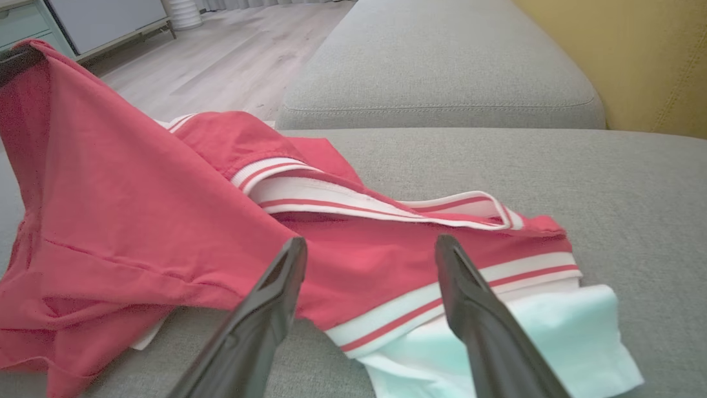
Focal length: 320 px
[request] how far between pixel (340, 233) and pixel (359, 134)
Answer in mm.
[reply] 202 mm
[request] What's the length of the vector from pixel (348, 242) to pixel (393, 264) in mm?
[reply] 33 mm
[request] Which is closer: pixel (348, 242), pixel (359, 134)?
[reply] pixel (348, 242)
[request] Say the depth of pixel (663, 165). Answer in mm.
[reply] 276 mm
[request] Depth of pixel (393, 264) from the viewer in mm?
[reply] 182 mm
